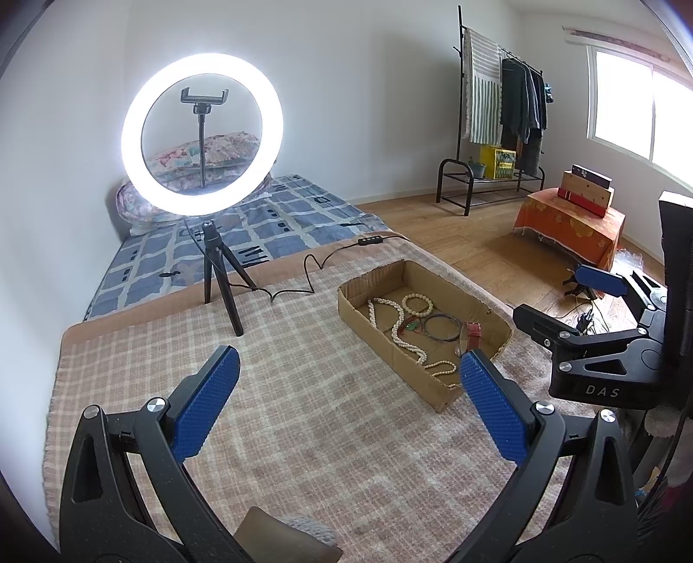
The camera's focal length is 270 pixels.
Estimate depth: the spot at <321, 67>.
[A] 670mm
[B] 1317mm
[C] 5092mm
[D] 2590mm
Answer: [B] 1317mm
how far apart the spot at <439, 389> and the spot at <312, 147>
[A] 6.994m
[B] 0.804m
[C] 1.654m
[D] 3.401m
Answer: [C] 1.654m
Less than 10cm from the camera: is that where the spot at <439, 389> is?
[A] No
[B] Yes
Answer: [A] No
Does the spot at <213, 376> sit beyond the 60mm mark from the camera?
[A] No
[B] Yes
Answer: [B] Yes
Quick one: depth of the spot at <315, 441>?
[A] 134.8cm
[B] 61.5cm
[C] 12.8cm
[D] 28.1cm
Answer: [D] 28.1cm
